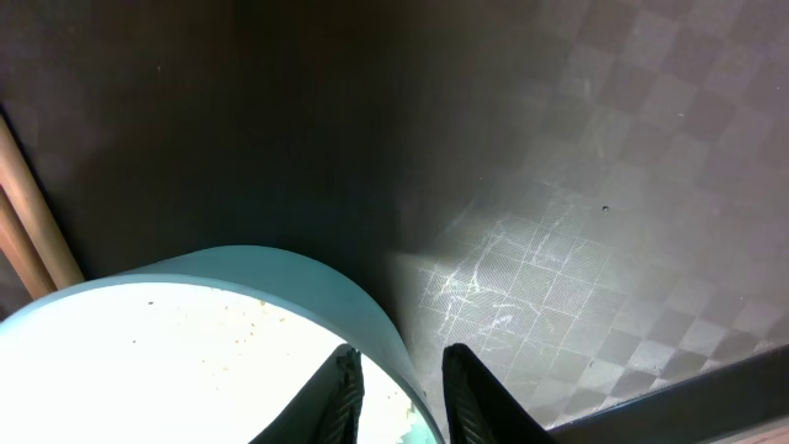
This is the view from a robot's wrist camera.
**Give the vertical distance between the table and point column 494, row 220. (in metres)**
0.000

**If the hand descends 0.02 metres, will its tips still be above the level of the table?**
yep

